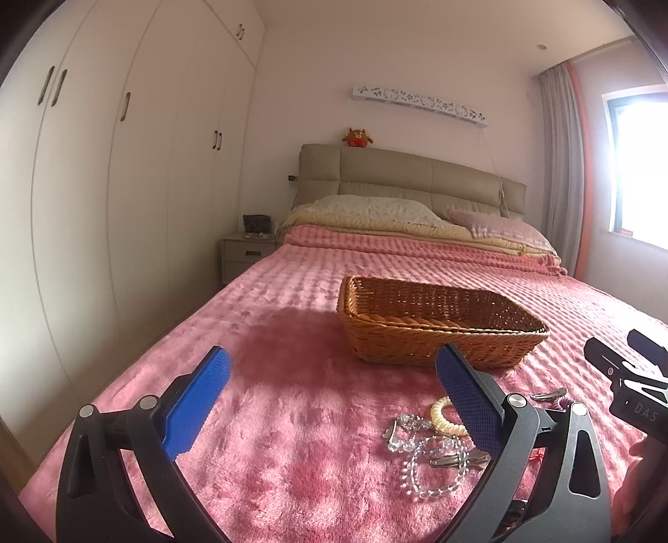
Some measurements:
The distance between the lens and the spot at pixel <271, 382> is 0.24 m.
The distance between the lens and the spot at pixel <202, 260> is 1.49 m.
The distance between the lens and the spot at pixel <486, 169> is 1.77 m.
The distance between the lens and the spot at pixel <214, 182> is 1.49 m.
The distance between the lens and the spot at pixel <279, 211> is 1.95 m.
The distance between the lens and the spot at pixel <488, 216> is 1.33 m.
